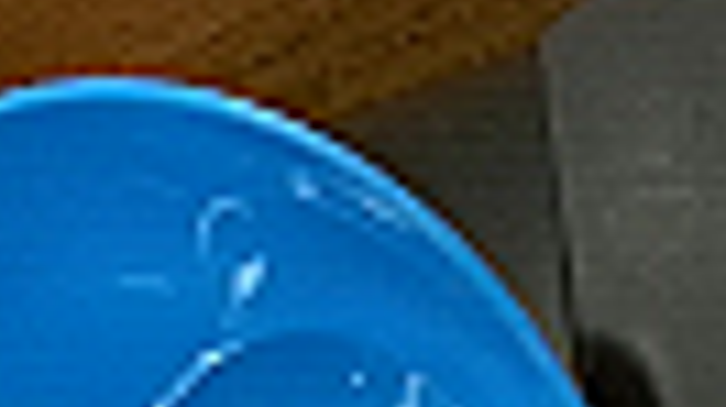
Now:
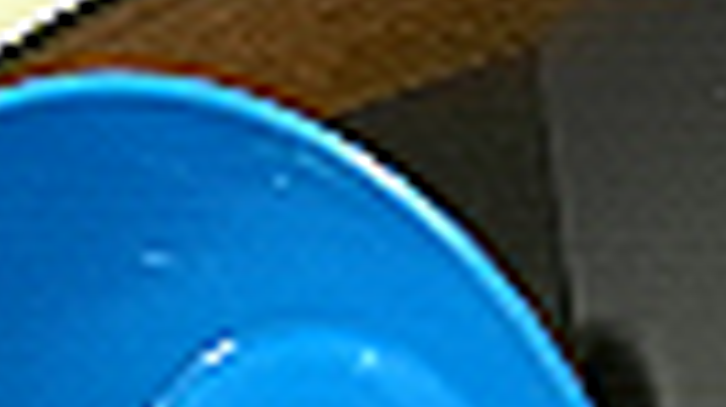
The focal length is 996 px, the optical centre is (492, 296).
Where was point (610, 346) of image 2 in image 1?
[611, 357]
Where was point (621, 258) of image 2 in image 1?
[621, 265]
